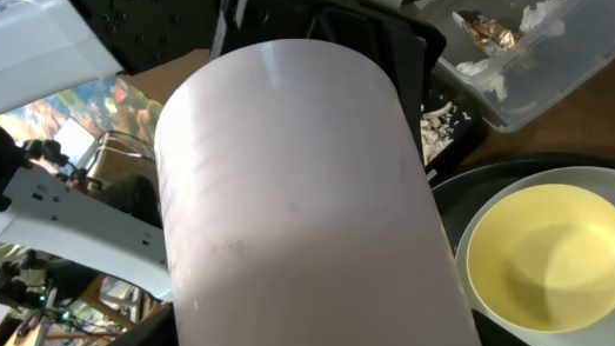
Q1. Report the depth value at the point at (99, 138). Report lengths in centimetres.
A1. The camera is 247.2 centimetres from the point at (99, 138).

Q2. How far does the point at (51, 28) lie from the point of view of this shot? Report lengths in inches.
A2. Approximately 8.6 inches.

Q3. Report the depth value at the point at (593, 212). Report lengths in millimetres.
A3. It's roughly 297 millimetres from the lens.

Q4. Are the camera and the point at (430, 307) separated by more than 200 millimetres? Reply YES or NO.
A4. NO

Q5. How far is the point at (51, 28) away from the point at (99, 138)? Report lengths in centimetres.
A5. I'd say 255.0 centimetres.

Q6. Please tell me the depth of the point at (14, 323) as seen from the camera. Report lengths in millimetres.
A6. That's 1403 millimetres.

